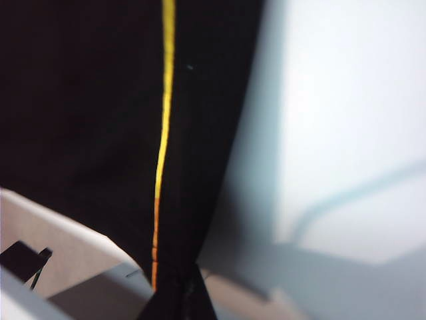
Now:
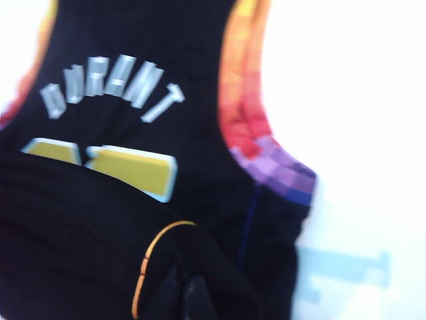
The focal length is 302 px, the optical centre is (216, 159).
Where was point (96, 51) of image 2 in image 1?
out of view
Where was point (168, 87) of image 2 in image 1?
out of view
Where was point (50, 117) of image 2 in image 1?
out of view
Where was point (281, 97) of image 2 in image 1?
out of view
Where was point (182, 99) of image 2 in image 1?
out of view
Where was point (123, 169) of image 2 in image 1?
out of view
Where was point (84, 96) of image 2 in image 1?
out of view
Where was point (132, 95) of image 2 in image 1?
out of view
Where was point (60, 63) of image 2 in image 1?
out of view
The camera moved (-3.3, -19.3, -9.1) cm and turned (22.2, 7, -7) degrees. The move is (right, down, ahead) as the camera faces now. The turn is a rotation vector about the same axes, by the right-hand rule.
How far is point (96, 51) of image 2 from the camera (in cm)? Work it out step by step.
Match in image 1: out of view, so can't triangulate
Depth ≈ 33.9 cm
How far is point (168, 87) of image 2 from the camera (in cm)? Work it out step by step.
Match in image 1: out of view, so can't triangulate
Depth ≈ 28.3 cm
